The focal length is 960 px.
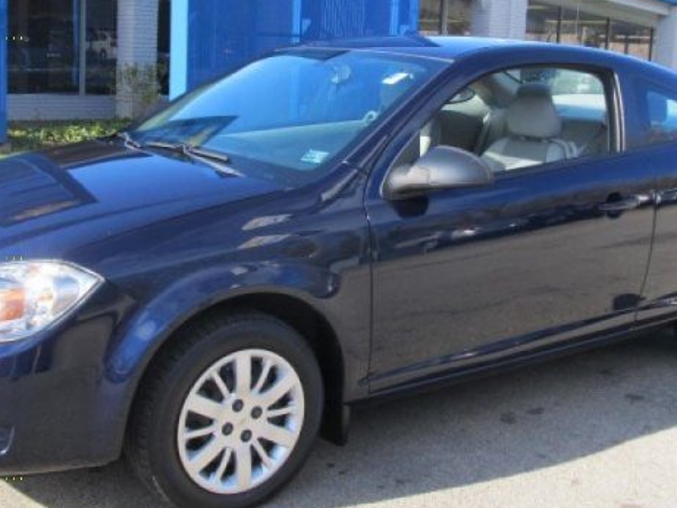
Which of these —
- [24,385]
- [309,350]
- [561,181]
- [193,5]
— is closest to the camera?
[24,385]

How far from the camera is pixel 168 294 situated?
3008 mm

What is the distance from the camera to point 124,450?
10.5 ft

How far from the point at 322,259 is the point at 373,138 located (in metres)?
0.58

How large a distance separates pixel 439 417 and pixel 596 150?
138cm

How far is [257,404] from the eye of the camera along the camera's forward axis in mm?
3251

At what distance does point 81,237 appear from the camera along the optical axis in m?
3.04

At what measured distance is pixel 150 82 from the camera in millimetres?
15994

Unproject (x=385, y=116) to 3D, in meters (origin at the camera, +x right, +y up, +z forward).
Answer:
(0.18, 0.54, 3.72)

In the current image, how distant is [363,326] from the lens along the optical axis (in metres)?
3.48

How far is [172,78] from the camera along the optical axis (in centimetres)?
1252

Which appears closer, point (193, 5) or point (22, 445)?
point (22, 445)

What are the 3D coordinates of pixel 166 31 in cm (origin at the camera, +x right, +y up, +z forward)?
(-325, 421, 1775)

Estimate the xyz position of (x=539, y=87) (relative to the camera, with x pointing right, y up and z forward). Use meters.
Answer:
(0.92, 0.77, 4.39)

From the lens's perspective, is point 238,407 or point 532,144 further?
point 532,144

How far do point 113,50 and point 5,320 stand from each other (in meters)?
15.1

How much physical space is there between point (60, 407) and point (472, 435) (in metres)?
1.84

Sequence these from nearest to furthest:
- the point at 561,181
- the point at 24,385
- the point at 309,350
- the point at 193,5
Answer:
the point at 24,385 → the point at 309,350 → the point at 561,181 → the point at 193,5

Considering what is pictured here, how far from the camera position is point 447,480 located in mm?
3648

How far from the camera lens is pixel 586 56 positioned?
4.48 meters

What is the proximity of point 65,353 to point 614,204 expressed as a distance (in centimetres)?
250

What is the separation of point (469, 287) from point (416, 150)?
57cm

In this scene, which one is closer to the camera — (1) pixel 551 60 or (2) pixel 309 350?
(2) pixel 309 350
